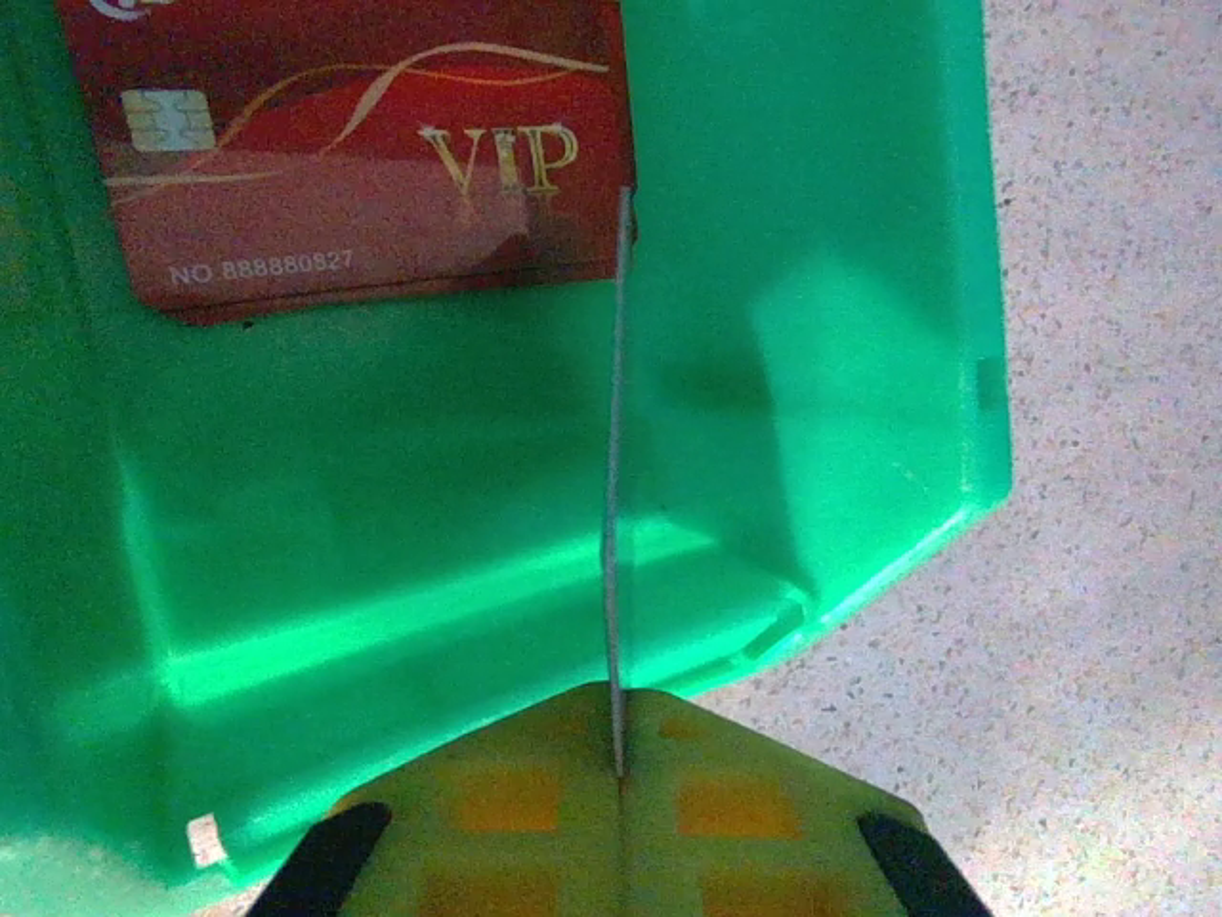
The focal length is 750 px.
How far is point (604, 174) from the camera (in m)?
0.141
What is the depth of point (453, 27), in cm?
12.6
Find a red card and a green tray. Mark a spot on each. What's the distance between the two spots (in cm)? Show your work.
Red card: pixel (361, 155), depth: about 12.2 cm
Green tray: pixel (821, 285), depth: about 11.3 cm
Gap across the image: about 7.7 cm
Depth gap = 12.2 - 11.3 = 0.9 cm
Distance = sqrt(gap across the image^2 + depth gap^2) = sqrt(7.7^2 + 0.9^2) = 7.8 cm
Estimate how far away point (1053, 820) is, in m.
0.255
